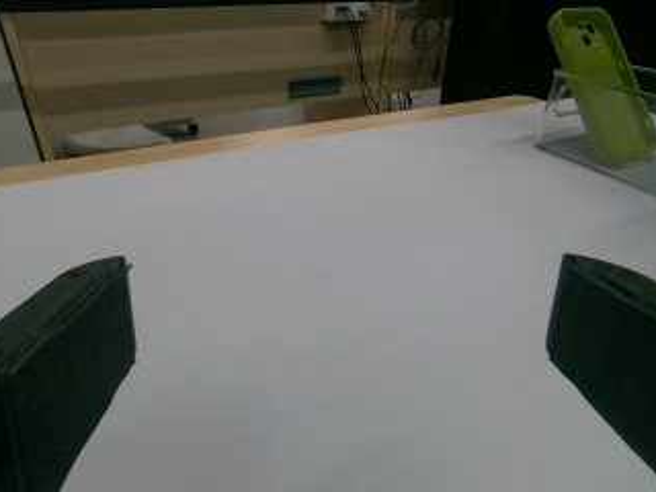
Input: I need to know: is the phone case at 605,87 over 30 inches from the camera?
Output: No
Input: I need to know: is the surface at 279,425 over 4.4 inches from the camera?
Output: Yes
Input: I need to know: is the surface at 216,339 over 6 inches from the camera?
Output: Yes
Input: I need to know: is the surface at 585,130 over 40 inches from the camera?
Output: No
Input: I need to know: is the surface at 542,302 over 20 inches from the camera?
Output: No
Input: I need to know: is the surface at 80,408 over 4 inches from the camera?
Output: No
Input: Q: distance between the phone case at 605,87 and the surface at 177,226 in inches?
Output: 14.5
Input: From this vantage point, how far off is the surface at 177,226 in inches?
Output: 11.8
